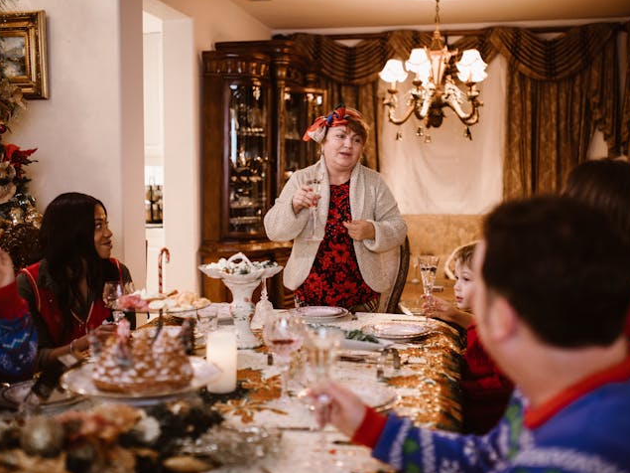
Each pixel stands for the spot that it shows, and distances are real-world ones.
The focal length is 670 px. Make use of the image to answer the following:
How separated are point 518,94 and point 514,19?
691 mm

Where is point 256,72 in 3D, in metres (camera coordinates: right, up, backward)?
(-0.44, 1.24, -5.05)

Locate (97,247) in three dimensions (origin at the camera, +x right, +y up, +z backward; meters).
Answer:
(-0.78, -0.04, -2.43)

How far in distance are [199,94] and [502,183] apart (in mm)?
3092

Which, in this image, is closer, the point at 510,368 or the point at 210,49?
the point at 510,368

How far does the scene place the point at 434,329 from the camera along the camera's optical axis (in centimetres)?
234

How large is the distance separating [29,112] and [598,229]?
136 inches

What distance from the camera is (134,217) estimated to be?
3741mm

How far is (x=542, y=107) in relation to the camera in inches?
249

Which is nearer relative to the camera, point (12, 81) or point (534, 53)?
point (12, 81)

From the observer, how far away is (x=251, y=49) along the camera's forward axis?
5.05 m

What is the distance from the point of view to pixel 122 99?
3590mm

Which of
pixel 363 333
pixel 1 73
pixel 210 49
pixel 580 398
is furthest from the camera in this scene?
pixel 210 49

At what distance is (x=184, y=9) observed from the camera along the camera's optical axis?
4.69 metres

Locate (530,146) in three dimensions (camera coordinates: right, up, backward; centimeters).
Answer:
(207, 86, -635)

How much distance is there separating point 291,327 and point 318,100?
435cm

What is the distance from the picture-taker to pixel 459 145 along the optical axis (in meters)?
6.57

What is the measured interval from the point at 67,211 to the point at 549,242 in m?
1.92

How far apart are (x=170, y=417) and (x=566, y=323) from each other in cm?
74

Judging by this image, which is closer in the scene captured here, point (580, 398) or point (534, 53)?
point (580, 398)

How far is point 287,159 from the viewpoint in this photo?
554 centimetres

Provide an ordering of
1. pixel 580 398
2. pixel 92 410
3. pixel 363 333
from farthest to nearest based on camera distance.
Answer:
pixel 363 333
pixel 92 410
pixel 580 398

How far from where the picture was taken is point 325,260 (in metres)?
3.10
